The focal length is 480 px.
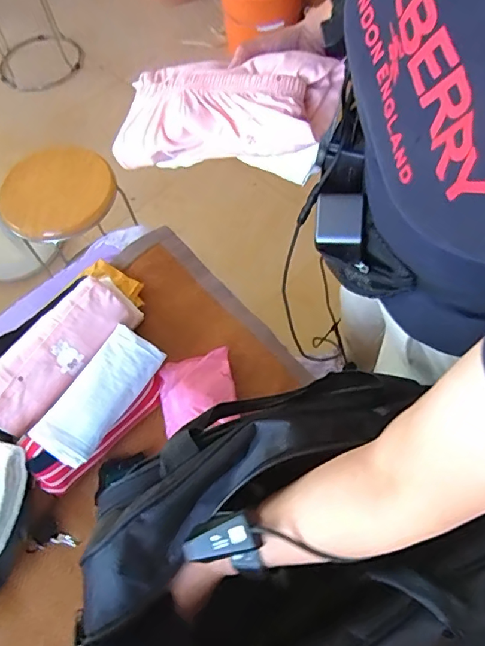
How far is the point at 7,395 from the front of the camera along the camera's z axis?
2.353ft

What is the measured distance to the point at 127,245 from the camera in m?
0.96

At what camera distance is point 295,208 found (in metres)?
1.64

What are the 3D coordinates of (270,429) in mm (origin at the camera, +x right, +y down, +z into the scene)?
(28, 105, 469)

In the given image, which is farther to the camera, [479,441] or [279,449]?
[279,449]

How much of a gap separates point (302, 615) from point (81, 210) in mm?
966

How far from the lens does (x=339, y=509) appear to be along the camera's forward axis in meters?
0.37

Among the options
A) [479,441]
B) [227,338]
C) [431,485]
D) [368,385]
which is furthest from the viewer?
[227,338]

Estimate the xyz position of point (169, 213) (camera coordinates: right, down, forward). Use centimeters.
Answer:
(-24.8, -37.4, 163.0)

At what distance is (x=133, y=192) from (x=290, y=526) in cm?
140.9

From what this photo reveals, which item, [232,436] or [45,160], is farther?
[45,160]

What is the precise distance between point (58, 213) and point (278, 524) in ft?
3.13

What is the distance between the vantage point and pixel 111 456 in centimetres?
77.0

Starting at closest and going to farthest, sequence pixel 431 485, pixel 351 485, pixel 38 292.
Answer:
pixel 431 485 → pixel 351 485 → pixel 38 292

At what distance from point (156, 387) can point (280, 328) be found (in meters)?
0.72

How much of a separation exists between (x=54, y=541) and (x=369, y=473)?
0.58 meters

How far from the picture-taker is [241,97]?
1.560 ft

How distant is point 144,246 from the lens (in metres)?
0.95

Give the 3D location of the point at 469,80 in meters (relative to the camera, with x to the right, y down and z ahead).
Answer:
(0.109, -0.117, 0.231)

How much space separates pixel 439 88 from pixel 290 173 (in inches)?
11.35

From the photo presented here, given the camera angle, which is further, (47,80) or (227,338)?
(47,80)

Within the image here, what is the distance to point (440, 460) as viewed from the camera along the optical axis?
281 mm

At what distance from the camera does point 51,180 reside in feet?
3.78
